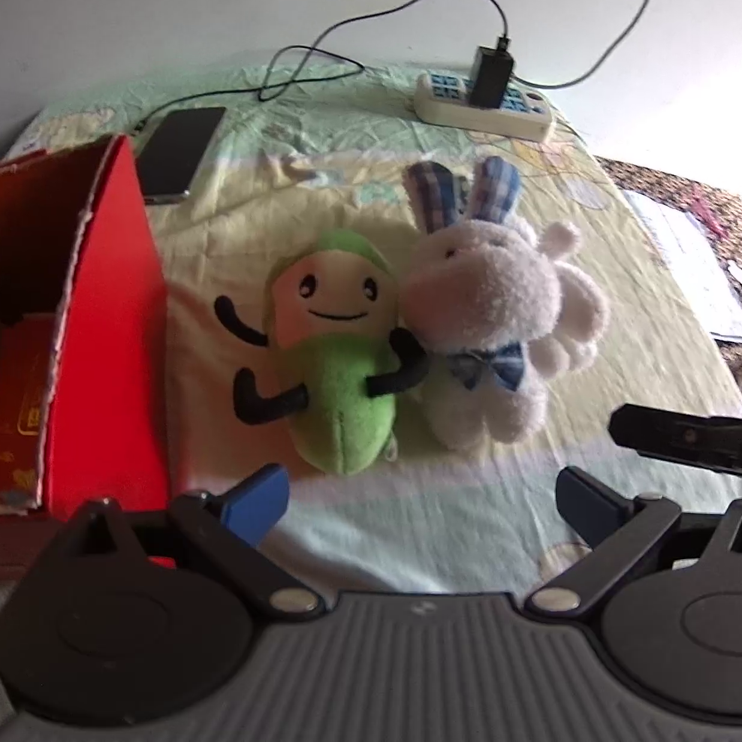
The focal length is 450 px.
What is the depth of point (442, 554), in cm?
22.3
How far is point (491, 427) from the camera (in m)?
0.238
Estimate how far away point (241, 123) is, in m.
0.396
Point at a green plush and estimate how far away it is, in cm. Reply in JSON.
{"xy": [335, 371], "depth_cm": 19.9}
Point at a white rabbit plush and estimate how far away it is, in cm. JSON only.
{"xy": [490, 335], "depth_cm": 20.2}
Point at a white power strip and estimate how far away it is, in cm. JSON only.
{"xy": [485, 121], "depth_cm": 45.5}
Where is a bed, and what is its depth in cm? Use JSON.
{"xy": [443, 538], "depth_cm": 22.8}
